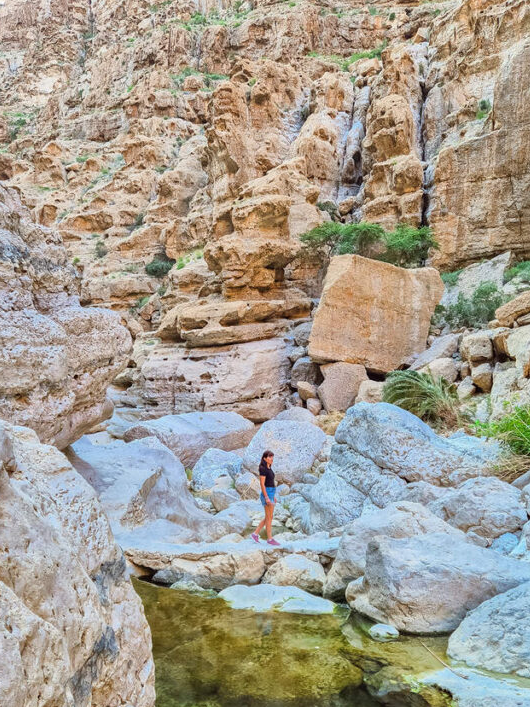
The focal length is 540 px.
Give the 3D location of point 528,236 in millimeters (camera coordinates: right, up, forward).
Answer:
(7381, 3200, 15869)

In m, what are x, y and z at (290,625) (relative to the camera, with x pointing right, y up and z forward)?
(0.20, -2.15, 4.02)

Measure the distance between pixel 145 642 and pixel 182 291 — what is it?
565 inches

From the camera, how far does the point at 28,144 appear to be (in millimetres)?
34791

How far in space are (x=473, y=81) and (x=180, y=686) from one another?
70.6 feet

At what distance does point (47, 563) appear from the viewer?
139 cm

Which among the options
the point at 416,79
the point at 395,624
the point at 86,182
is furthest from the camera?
the point at 86,182

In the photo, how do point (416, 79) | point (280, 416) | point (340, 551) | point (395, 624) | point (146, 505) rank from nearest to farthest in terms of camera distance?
point (395, 624) < point (340, 551) < point (146, 505) < point (280, 416) < point (416, 79)

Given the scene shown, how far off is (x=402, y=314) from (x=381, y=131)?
9.62m

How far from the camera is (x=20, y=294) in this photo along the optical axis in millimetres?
4717

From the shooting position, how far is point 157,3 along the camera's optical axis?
4538 cm

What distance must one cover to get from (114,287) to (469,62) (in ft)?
47.8

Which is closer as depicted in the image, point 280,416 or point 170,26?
point 280,416

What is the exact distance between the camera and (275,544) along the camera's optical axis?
555 cm

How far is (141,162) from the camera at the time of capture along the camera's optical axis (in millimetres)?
26915

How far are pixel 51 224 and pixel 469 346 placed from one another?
20.9m

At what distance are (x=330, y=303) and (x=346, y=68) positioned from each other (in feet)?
67.7

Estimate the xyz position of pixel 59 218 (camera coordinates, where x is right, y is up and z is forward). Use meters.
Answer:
(-9.56, 6.16, 25.35)

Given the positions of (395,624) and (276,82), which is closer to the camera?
(395,624)

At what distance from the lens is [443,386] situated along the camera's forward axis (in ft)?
32.2

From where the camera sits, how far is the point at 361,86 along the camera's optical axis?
2428cm

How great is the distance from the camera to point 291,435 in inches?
337

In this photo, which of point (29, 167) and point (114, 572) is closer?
point (114, 572)
